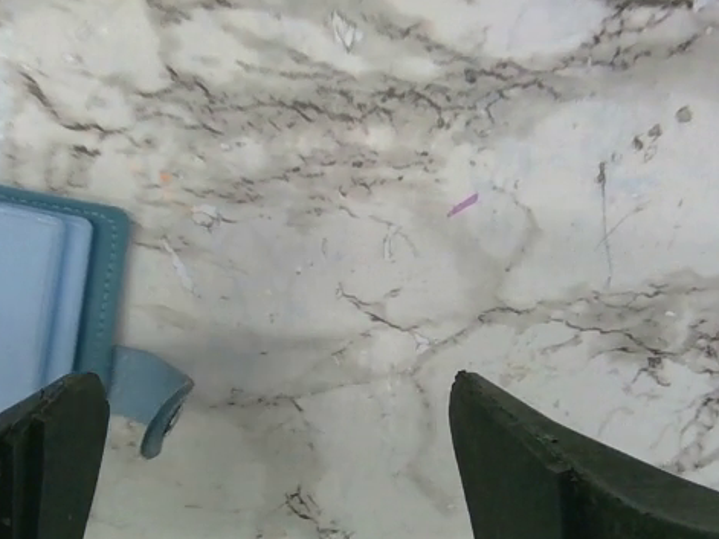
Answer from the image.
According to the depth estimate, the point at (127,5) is 18.4 centimeters from the camera.
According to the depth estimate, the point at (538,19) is 21.7 centimeters from the camera.
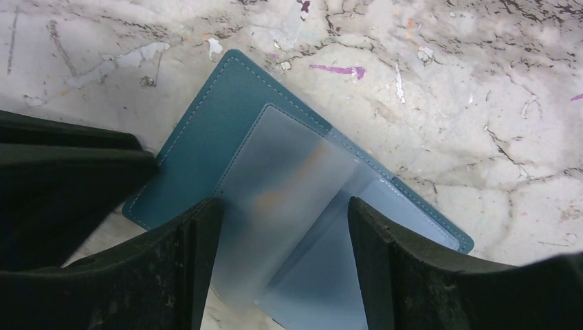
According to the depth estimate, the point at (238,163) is 15.0 centimeters from the camera.
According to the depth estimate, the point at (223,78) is 14.4 centimeters from the camera.
